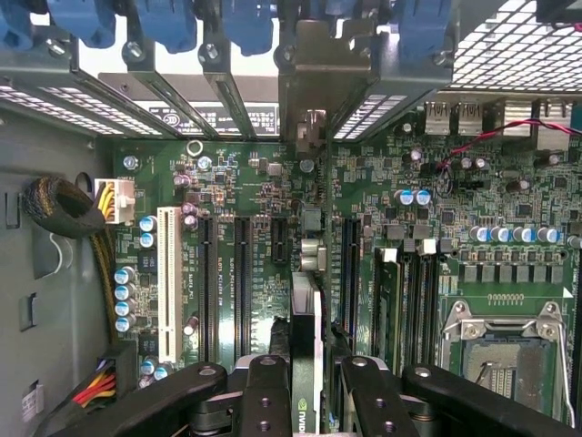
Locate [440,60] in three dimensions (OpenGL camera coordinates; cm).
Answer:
(4.0, 4.4, -9.5)

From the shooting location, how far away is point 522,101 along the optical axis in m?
0.177

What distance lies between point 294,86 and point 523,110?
135 millimetres

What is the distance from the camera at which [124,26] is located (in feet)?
0.298

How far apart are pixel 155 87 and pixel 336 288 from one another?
0.472 feet

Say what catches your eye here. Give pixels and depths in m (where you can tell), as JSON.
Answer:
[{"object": "processor socket", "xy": [499, 346], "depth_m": 0.213}, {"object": "gpu", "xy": [306, 309]}, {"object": "green motherboard", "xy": [237, 183], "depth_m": 0.206}]

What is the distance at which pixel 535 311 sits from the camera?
0.214 meters

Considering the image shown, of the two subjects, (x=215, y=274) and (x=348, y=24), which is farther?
(x=215, y=274)

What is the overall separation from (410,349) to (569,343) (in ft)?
0.325

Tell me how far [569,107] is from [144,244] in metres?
0.234

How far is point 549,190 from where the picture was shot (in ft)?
0.690

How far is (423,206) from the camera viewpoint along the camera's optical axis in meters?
0.209

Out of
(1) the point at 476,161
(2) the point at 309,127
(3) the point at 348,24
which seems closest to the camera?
(3) the point at 348,24

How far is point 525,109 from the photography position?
178 millimetres

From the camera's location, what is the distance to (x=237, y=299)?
0.688 feet

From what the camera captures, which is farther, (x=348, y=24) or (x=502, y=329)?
(x=502, y=329)

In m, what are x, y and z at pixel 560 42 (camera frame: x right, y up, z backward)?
(0.089, 0.059, -0.117)

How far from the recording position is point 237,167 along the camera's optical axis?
0.205 m
